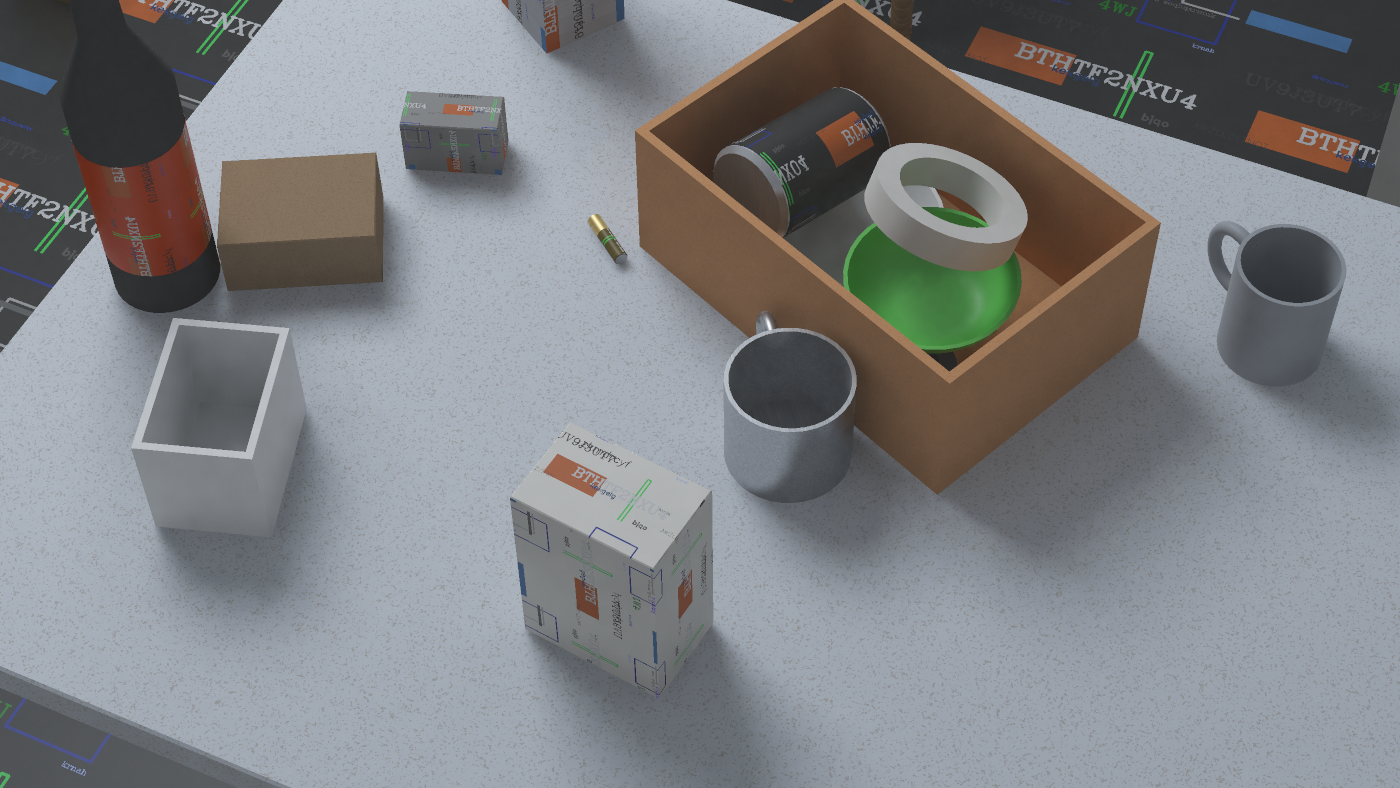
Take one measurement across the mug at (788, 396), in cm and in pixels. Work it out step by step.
True span ~ 11.6 cm
Endpoints: (782, 502), (793, 328)
Apparent span = sqrt((793 - 782)**2 + (502 - 328)**2) = 174 px
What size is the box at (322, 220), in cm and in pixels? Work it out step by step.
True span ~ 11.5 cm
Endpoints: (218, 226), (382, 217)
Apparent span = sqrt((382 - 218)**2 + (226 - 217)**2) = 164 px
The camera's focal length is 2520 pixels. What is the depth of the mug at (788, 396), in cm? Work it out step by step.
Depth = focal length * true span / apparent span = 2520 * 11.6 / 174 = 168.0 cm
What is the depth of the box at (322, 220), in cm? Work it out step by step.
Depth = focal length * true span / apparent span = 2520 * 11.5 / 164 = 176.7 cm
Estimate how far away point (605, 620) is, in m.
1.547
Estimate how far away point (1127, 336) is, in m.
1.746
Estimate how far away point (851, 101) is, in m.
1.755
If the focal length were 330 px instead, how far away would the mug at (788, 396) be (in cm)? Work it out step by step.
Depth = focal length * true span / apparent span = 330 * 11.6 / 174 = 22.0 cm
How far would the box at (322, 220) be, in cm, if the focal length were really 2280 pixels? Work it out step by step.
Depth = focal length * true span / apparent span = 2280 * 11.5 / 164 = 159.9 cm
